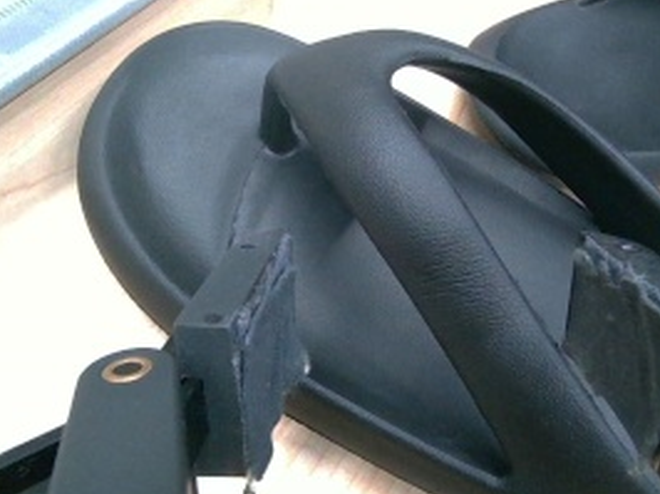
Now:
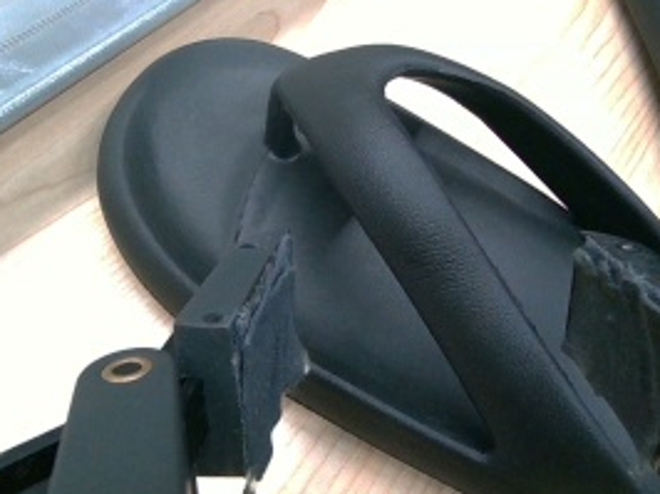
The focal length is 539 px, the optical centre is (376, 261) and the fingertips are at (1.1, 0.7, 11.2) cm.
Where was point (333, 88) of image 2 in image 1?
[336, 78]
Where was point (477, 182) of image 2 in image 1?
[489, 179]
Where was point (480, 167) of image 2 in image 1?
[491, 162]
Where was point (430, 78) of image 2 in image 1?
[441, 67]
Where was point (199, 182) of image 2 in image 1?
[189, 180]
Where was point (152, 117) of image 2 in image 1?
[136, 111]
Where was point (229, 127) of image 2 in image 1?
[220, 120]
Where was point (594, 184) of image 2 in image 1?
[616, 182]
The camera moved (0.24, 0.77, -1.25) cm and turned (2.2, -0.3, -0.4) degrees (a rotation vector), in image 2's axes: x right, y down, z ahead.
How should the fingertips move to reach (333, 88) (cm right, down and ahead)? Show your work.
In image 1: (336, 78)
Lens distortion: small
Without the rotation = (336, 78) rotated by (-2.2, 0.3, 0.4) degrees = (340, 101)
Parallax in y = 101 − 88 = 13 px
Pixels from centre = 101 − 261 = -160 px
Depth = (focal length × move down − pixels from centre × move ahead) / parallax = (539 × 0.77 − (-160) × (-1.25)) / 13 = (415.03 − 200) / 13 = 215.03 / 13 = 16.5 cm
Right of the camera = (x − centre x) × depth / focal length = (333 − 376) × 16.5 / 539 = -1.3 cm
Down from the camera = (y − centre y) × depth / focal length = (88 − 261) × 16.5 / 539 = -5.3 cm
From the fingertips = (right, down, depth) − fingertips = (-1.3, -5.3, 16.5) − (1.1, 0.7, 11.2) = (-2.4, -6.0, 5.3) cm
Between the fingers? no
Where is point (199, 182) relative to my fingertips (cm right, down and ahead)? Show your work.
In image 1: (189, 180)
Lens distortion: small
Without the rotation = (189, 180) rotated by (-2.2, 0.3, 0.4) degrees = (194, 200)
Parallax in y = 200 − 182 = 18 px
Pixels from centre = 200 − 261 = -61 px
Depth = (focal length × move down − pixels from centre × move ahead) / parallax = (539 × 0.77 − (-61) × (-1.25)) / 18 = (415.03 − 76.25) / 18 = 338.78 / 18 = 18.8 cm
Right of the camera = (x − centre x) × depth / focal length = (199 − 376) × 18.8 / 539 = -6.2 cm
Down from the camera = (y − centre y) × depth / focal length = (182 − 261) × 18.8 / 539 = -2.8 cm
From the fingertips = (right, down, depth) − fingertips = (-6.2, -2.8, 18.8) − (1.1, 0.7, 11.2) = (-7.3, -3.5, 7.6) cm
Between the fingers? no
